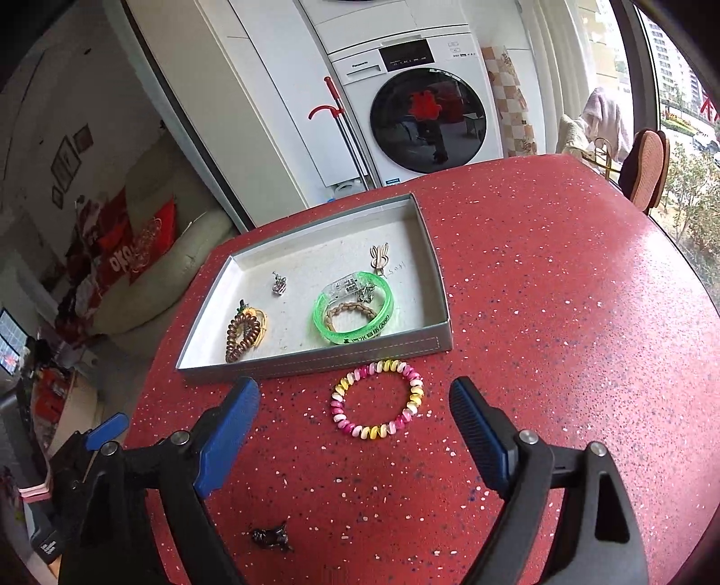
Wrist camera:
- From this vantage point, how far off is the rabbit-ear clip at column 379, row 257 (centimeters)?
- 30.5 cm.
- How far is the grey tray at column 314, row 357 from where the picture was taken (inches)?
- 8.6 in.
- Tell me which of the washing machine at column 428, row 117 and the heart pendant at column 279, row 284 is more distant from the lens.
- The washing machine.
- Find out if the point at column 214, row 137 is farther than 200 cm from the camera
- No.
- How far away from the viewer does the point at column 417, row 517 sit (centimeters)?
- 13.6 cm.
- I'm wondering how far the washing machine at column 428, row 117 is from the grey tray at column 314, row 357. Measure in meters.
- 1.141 m.
